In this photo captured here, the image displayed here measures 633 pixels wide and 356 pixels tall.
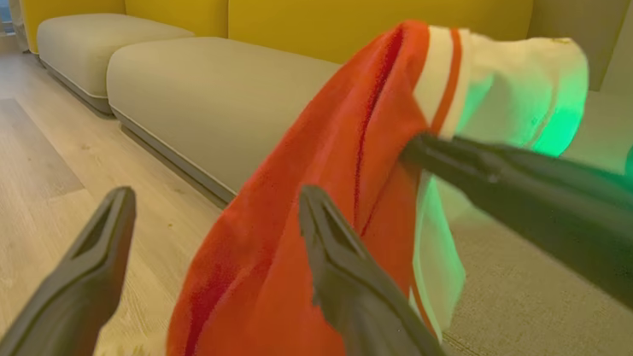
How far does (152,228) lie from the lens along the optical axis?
1087mm

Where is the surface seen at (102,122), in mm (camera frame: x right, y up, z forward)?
(-962, 248, 1730)

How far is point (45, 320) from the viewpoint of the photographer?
65 millimetres

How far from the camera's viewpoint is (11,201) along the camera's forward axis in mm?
1118

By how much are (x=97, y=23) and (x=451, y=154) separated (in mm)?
2287

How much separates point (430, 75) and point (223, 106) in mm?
958

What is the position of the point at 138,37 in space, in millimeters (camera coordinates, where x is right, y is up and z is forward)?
(-766, 612, 1676)

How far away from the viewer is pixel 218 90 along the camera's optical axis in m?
1.100

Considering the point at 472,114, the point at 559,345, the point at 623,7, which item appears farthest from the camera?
the point at 623,7

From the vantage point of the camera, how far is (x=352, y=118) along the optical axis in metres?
0.162

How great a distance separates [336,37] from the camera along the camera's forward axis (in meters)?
1.454

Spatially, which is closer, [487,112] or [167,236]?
[487,112]

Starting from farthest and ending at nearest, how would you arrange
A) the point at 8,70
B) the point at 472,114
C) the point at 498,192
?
the point at 8,70 > the point at 472,114 > the point at 498,192

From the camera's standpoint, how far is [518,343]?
0.433 metres

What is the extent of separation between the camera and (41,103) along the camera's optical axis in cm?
187.8

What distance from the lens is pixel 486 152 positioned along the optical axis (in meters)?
0.150

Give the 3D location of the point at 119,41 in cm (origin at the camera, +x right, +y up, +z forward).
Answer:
(-83.5, 58.6, 162.7)

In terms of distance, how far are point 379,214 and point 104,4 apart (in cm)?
301.1

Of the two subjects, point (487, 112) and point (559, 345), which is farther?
point (559, 345)

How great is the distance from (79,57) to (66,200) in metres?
0.910

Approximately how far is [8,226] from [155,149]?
58.9 cm

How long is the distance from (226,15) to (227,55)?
0.669 meters

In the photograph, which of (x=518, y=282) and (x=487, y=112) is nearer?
(x=487, y=112)
